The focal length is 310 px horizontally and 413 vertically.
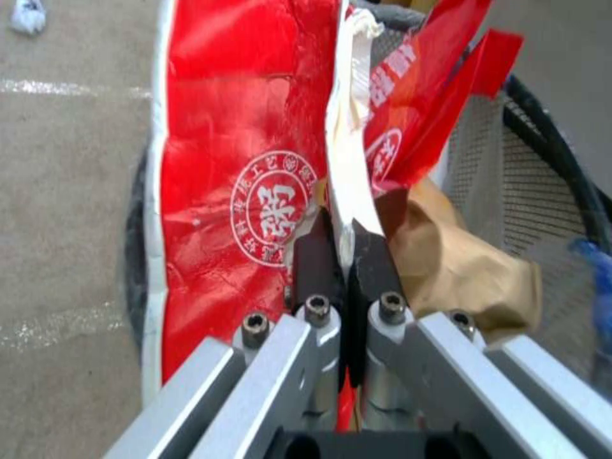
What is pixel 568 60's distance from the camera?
1259mm

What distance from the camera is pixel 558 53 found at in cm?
128.7

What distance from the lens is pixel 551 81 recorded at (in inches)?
51.40

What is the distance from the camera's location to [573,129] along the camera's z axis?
4.085ft

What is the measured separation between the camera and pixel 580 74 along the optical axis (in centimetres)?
122.6

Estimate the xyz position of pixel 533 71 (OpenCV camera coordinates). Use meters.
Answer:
(0.997, -0.524, 1.364)

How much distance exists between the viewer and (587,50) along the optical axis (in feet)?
3.959

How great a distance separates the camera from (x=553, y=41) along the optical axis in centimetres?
129.9

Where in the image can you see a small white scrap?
(28, 14)

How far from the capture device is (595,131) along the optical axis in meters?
1.189

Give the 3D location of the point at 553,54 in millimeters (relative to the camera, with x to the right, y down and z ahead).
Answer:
(1032, -551, 1300)
